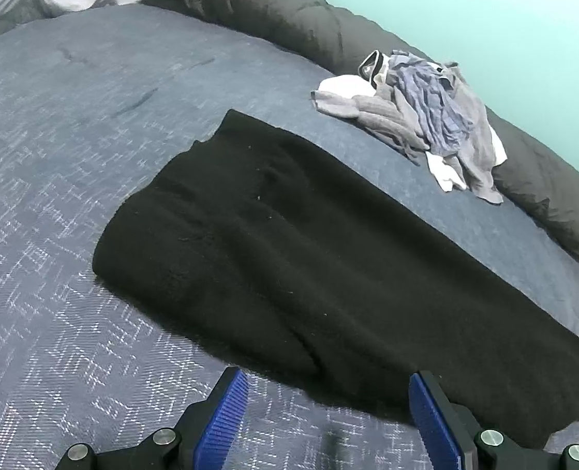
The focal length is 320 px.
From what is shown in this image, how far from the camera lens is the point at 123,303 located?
0.150m

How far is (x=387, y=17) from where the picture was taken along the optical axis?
2.874ft

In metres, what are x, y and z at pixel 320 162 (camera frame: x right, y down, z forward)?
(0.024, -0.059, 0.251)

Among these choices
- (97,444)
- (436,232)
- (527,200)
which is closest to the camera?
(97,444)

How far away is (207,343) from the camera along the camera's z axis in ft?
0.519

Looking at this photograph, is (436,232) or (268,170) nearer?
(268,170)

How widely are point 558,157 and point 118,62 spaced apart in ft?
4.322

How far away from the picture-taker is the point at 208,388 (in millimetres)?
140

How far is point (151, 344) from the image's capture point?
143 mm

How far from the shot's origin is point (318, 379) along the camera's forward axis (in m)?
0.155

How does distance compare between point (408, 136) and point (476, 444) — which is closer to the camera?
point (476, 444)

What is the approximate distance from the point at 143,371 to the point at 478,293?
1.034ft

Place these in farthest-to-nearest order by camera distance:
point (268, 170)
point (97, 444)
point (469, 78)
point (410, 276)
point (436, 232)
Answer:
point (469, 78) → point (436, 232) → point (410, 276) → point (268, 170) → point (97, 444)

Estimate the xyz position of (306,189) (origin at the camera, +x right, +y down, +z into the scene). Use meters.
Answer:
(0.012, -0.036, 0.247)

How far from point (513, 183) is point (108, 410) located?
3.521 feet

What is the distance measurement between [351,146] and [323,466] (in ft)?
1.365

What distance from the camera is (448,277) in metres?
0.283

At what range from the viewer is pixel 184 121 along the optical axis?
0.306 metres

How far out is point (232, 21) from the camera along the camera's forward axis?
0.686 metres

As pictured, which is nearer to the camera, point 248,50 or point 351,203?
point 351,203

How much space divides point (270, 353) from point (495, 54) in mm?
1252

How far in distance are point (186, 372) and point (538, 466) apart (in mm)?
150

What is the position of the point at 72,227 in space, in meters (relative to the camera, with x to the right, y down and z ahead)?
(-0.133, -0.010, 0.163)
